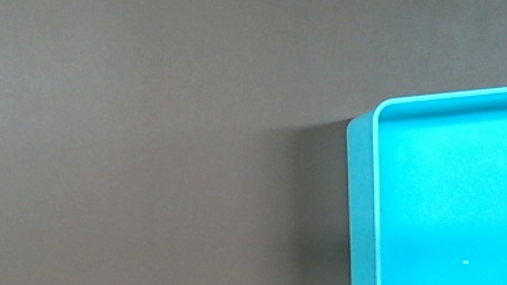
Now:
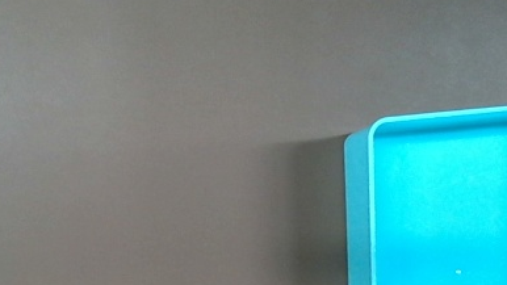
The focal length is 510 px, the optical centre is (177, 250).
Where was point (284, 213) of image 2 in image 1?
[284, 202]
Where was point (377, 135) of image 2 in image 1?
[382, 119]
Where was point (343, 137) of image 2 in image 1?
[345, 121]
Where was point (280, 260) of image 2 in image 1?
[280, 251]
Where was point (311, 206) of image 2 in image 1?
[313, 195]
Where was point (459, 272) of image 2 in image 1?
[466, 262]
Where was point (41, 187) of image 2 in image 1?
[31, 176]
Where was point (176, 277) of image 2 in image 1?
[172, 270]
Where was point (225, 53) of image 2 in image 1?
[221, 34]
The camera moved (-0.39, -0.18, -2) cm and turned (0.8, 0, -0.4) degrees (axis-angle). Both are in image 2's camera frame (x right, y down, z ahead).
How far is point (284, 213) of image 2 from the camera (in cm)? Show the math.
Same point in image 1: (284, 202)
Lens distortion: small
Corrected for the turn = (284, 202) rotated by (-0.8, 0, 0.4) degrees = (284, 210)
Disparity in y = 210 − 213 = -3 px, too small to triangulate
Estimated depth ≈ 51.0 cm
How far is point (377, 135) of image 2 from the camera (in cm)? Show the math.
Same point in image 1: (382, 119)
Lens distortion: small
Corrected for the turn = (382, 119) rotated by (-0.8, 0, 0.4) degrees = (382, 128)
Disparity in y = 128 − 135 = -7 px, too small to triangulate
Estimated depth ≈ 49.0 cm
